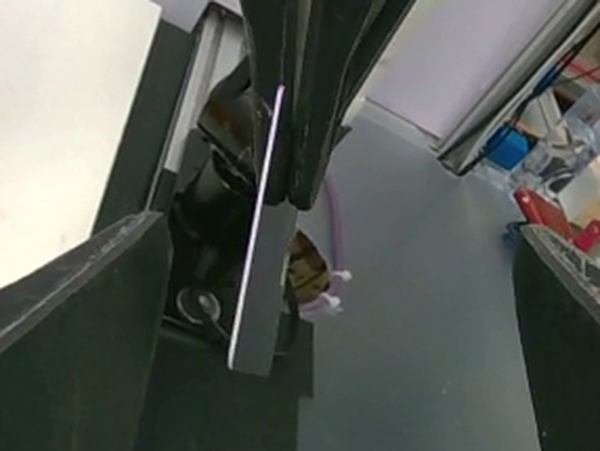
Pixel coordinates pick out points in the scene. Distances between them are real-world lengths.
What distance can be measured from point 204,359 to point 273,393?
5.0 cm

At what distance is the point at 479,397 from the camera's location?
65.6cm

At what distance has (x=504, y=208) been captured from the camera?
886mm

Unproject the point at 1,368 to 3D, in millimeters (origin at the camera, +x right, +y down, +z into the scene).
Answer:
(-31, 14, 89)

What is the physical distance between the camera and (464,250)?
78.6 cm

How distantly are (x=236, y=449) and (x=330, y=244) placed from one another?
0.224 metres

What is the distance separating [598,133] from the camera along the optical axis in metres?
0.854

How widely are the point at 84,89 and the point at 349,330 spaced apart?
0.902 ft

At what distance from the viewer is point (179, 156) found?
0.656 meters

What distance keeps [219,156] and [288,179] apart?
0.365m

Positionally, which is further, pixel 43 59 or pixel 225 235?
pixel 43 59

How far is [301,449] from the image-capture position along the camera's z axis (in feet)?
1.737

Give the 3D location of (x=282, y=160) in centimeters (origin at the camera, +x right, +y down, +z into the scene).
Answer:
(-0.4, -1.5, 19.1)

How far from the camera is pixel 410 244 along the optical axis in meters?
0.747

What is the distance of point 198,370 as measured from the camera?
0.529 m

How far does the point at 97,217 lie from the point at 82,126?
0.282 ft

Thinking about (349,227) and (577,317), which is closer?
(577,317)

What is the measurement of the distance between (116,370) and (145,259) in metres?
0.022

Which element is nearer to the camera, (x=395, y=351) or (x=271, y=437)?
(x=271, y=437)

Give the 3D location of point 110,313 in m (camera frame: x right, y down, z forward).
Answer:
(-0.027, 0.012, 0.123)

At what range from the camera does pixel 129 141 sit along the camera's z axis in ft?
2.093

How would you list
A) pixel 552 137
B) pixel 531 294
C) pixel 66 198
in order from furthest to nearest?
1. pixel 552 137
2. pixel 66 198
3. pixel 531 294

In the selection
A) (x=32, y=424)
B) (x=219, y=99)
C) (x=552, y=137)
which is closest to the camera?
(x=32, y=424)
